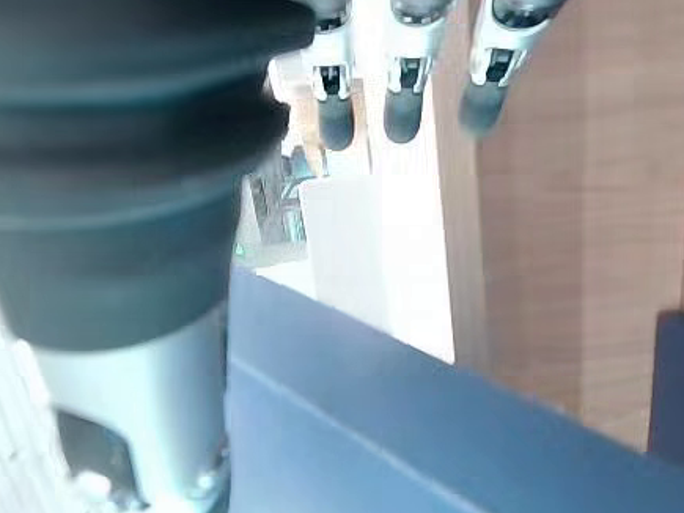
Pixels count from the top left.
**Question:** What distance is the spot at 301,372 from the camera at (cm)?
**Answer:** 13.9

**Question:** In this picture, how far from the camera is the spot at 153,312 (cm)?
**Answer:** 6.6

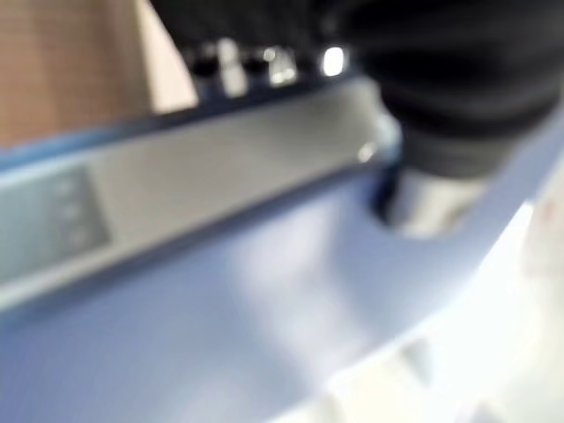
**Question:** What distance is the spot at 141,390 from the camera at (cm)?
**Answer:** 11.4

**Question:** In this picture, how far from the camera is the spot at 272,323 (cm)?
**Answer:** 11.9

